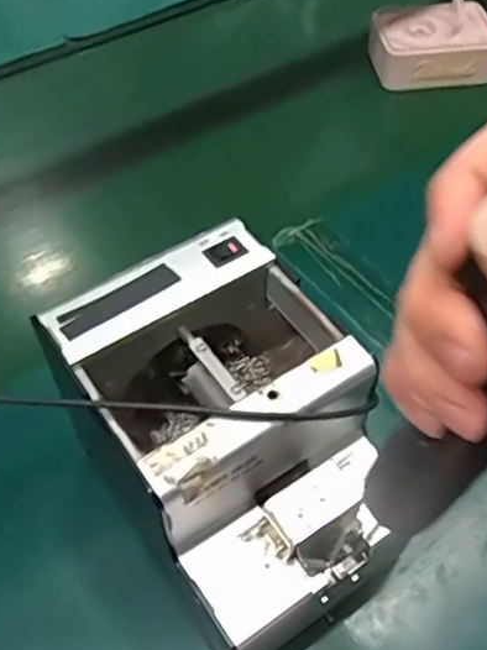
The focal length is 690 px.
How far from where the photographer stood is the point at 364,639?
39.0 centimetres

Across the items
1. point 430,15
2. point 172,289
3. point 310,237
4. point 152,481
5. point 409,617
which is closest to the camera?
point 152,481

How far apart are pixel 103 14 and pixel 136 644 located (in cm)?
81.3

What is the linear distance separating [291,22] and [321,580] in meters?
0.991

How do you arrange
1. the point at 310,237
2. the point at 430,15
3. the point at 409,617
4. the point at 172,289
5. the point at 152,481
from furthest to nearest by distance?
1. the point at 430,15
2. the point at 310,237
3. the point at 409,617
4. the point at 172,289
5. the point at 152,481

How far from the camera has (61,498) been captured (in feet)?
1.488

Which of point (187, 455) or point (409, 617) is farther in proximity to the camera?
point (409, 617)

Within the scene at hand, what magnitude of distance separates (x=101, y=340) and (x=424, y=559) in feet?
0.778

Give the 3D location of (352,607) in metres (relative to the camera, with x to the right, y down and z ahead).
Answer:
(0.065, 0.169, 0.397)

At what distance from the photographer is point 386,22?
0.759 m

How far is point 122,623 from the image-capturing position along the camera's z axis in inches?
15.79

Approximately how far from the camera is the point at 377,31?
75.5 centimetres

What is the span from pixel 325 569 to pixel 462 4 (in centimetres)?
66.5

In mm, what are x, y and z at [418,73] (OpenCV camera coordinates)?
(186, -264, 743)

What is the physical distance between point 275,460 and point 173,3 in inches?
30.51

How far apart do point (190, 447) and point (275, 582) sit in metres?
0.088

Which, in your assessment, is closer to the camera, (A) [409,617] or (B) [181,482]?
(B) [181,482]

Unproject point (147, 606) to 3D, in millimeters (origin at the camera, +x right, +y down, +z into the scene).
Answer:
(-57, 169, 405)

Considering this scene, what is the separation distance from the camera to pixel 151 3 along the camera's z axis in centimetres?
94.7

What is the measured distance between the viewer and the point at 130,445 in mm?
308

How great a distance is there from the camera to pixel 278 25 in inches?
44.36

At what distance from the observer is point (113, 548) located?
42.9 centimetres
